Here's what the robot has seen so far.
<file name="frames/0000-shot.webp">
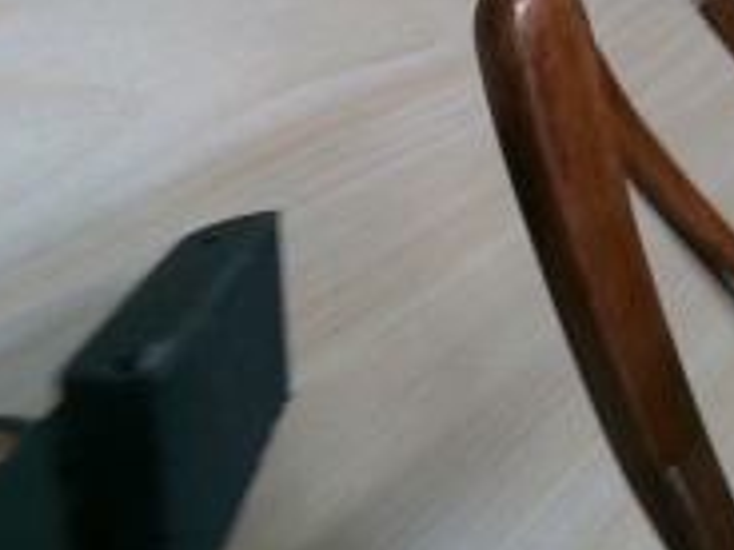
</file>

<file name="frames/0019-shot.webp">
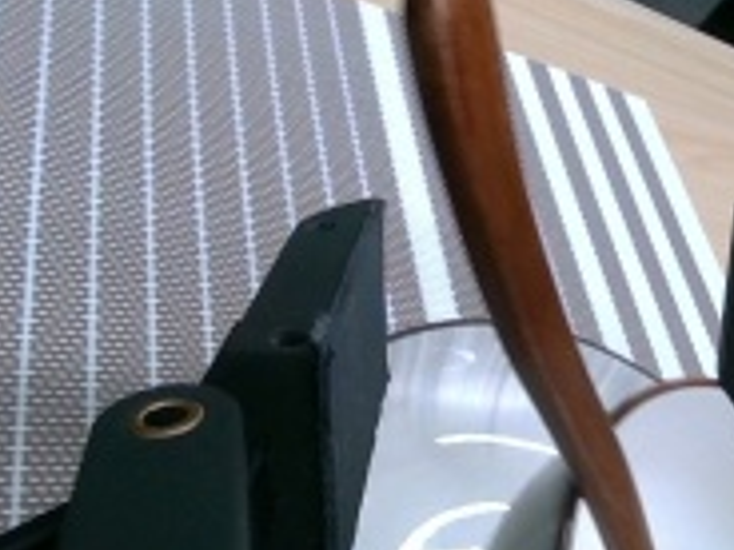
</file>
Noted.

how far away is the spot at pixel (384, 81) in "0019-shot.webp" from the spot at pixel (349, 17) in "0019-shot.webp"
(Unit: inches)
Just about 1.1 inches.

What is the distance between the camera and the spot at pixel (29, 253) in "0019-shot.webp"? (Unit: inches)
I'd say 7.8 inches.

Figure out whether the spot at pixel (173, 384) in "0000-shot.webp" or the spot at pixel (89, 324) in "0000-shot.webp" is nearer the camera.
That would be the spot at pixel (173, 384) in "0000-shot.webp".

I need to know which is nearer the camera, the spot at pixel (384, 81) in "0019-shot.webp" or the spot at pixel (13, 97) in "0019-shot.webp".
Should be the spot at pixel (13, 97) in "0019-shot.webp".

